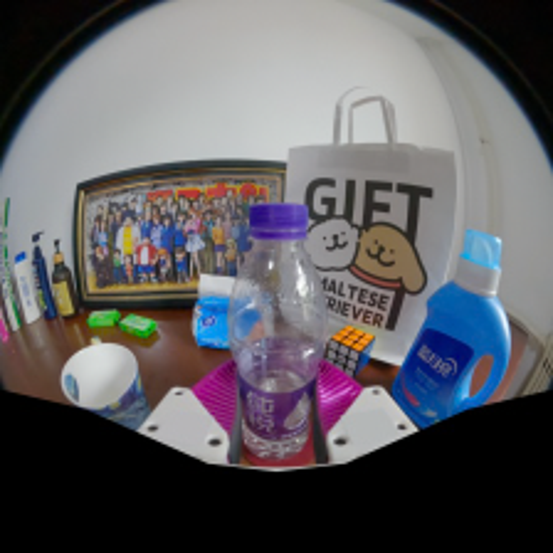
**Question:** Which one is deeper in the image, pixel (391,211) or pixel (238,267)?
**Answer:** Pixel (238,267)

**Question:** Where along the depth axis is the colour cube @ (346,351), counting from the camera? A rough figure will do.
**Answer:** 0.28 meters

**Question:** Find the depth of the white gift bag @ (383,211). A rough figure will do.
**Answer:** 0.27 meters

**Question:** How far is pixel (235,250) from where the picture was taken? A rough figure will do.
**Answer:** 0.49 meters

